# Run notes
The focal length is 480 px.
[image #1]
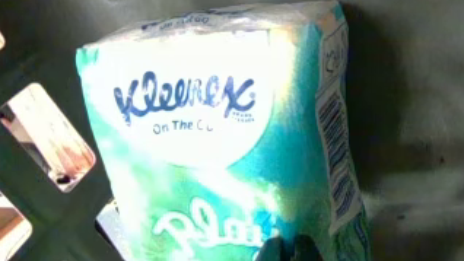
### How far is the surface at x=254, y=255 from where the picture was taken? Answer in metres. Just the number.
0.092

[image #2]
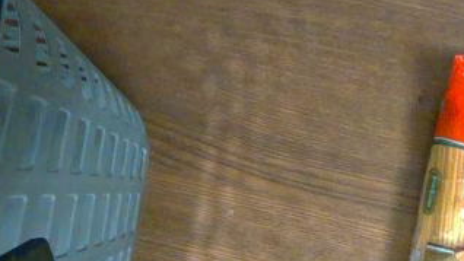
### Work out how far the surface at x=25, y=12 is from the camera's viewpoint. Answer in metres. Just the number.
0.182

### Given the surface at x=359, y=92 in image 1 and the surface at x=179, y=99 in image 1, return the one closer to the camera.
surface at x=179, y=99 in image 1

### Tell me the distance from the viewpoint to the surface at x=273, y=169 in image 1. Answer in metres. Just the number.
0.088

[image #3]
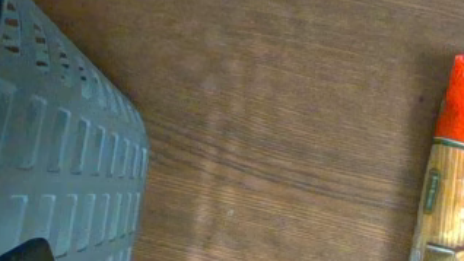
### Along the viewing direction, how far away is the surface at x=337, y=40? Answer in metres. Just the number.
0.388

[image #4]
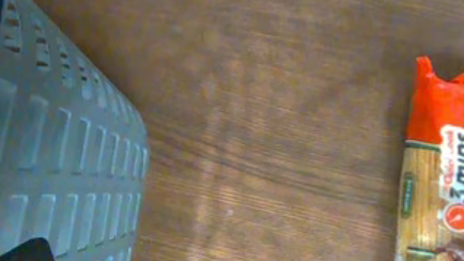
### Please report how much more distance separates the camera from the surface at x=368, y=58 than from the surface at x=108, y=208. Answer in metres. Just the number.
0.076

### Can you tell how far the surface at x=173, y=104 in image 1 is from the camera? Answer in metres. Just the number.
0.091

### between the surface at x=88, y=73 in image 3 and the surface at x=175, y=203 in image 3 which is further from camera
surface at x=175, y=203 in image 3

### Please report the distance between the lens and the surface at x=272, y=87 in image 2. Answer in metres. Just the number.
0.391

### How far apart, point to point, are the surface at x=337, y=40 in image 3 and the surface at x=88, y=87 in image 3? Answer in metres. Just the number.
0.221

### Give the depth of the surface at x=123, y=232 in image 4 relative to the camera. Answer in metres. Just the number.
0.348

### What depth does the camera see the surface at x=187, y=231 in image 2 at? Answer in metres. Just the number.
0.385

